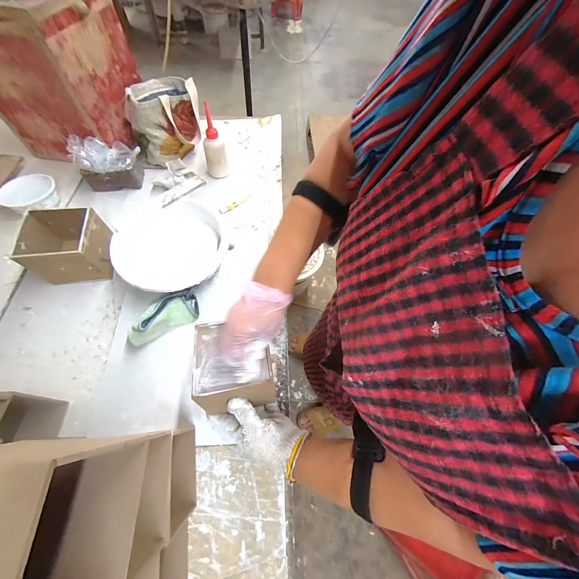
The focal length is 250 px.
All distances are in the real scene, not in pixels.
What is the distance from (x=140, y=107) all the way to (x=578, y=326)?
0.812 meters

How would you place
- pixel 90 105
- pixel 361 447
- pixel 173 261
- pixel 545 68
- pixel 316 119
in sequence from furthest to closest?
pixel 316 119 → pixel 90 105 → pixel 173 261 → pixel 361 447 → pixel 545 68

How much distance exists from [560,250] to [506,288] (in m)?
0.028

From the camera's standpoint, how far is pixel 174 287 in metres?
0.452

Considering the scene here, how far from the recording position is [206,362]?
0.360 m

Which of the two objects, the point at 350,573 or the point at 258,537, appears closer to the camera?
the point at 258,537

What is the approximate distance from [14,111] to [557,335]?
999 millimetres

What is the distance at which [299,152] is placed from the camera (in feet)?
6.535

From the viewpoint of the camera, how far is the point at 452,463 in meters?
0.153

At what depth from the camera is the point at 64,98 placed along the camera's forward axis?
0.533m

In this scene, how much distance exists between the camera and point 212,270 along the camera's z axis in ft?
1.594

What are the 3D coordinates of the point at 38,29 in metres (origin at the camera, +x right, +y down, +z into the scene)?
(-0.456, -0.472, 0.448)

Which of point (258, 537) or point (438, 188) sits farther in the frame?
point (258, 537)

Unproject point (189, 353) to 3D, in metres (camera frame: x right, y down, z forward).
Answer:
(-0.196, 0.124, 0.480)

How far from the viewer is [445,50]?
14.4 centimetres

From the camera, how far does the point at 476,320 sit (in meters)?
0.139

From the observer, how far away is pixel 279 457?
32.7 cm

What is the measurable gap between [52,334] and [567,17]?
0.716 meters

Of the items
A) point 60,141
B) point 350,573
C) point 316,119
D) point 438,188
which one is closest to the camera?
point 438,188

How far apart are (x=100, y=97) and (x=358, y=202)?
72.1 centimetres

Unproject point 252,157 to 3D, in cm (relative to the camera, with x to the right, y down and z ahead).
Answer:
(-11.3, -40.5, 75.4)

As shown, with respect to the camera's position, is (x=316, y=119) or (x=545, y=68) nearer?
(x=545, y=68)

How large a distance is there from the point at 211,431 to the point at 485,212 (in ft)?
1.534
